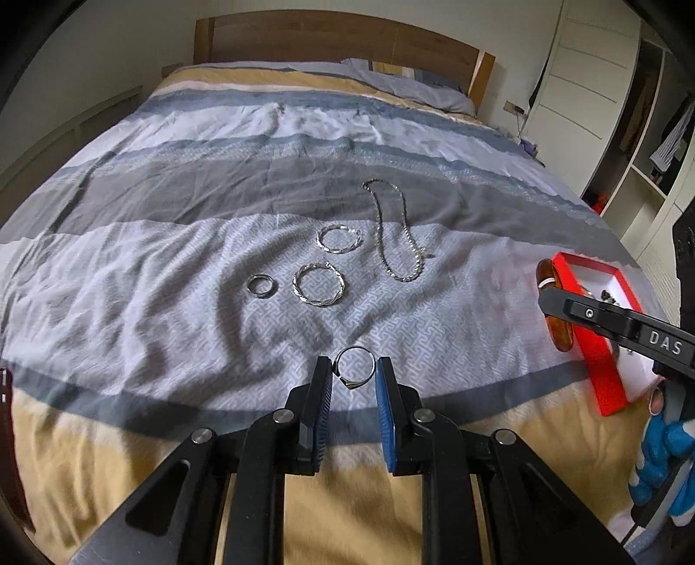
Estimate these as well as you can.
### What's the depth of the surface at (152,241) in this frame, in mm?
It's 197 millimetres away.

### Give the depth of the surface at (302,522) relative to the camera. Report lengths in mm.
I'd estimate 99 millimetres.

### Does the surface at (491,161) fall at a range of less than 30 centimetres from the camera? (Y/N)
N.

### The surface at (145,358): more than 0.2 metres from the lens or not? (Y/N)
N.

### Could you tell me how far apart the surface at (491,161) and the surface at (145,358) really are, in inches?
approx 29.9 inches

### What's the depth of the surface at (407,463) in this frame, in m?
0.065 metres from the camera.

